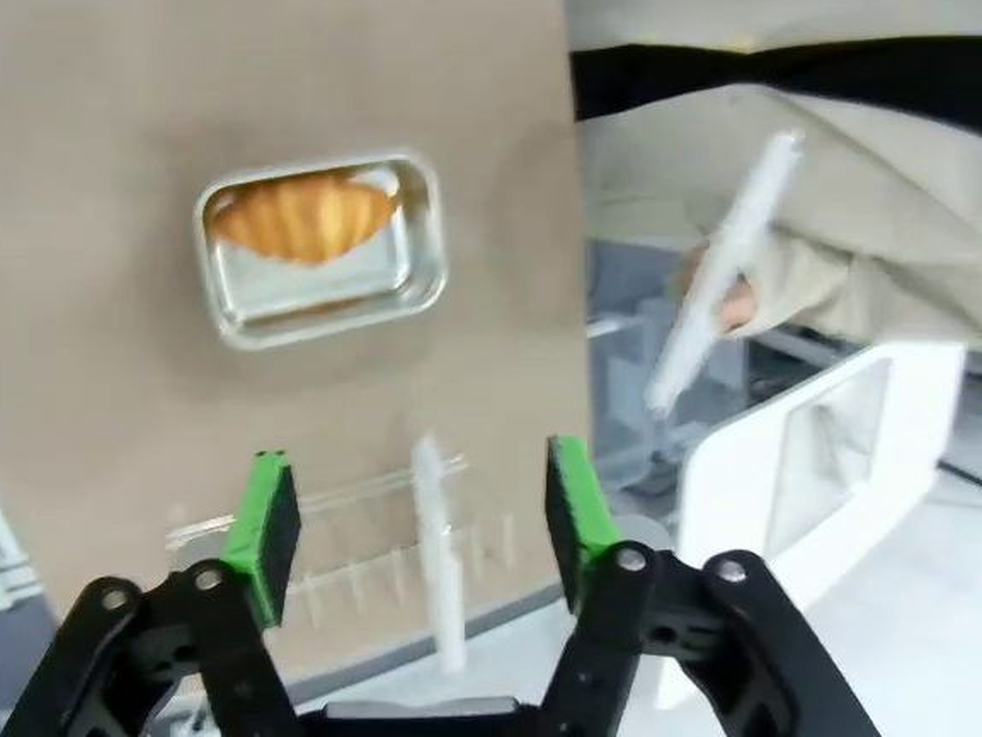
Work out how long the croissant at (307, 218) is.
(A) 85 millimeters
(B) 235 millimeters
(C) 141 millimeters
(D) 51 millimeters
(C)
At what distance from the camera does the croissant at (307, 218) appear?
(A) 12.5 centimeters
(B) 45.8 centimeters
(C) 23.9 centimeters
(B)
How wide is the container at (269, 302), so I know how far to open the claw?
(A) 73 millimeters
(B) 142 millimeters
(B)
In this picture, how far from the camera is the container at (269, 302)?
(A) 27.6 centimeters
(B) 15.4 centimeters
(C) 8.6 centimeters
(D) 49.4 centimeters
(D)
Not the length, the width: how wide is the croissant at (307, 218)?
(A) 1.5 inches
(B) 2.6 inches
(B)
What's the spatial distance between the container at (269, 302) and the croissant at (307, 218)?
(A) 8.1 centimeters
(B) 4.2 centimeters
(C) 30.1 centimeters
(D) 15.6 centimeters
(A)
